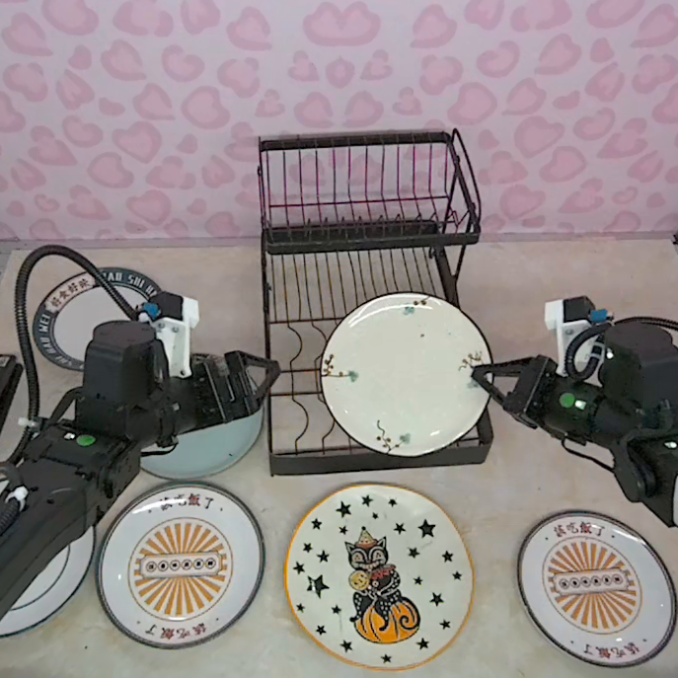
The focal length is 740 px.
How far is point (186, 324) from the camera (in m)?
0.773
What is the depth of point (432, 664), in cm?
80.7
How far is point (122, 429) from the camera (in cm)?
65.1
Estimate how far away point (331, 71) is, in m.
1.034
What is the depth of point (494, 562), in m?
0.887
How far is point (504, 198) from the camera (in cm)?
121.2
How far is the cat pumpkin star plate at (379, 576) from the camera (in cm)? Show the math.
Endpoints: (363, 670), (395, 483)
Actual span ≈ 21.8 cm
Span in the image = √((395 − 363)² + (670 − 483)²) = 190 px
Depth = focal length × actual span / span in the image = 740 × 21.8 / 190 = 84.9 cm
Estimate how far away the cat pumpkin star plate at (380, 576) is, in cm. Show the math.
Endpoints: (285, 561), (474, 592)
Actual span ≈ 22.1 cm
Span in the image = √((474 − 285)² + (592 − 561)²) = 192 px
Depth = focal length × actual span / span in the image = 740 × 22.1 / 192 = 85.2 cm
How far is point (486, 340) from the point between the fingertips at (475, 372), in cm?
3.9
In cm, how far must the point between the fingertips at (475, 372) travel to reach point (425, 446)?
10.4
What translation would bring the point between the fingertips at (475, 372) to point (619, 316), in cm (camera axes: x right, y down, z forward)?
13.4, -6.5, -7.2
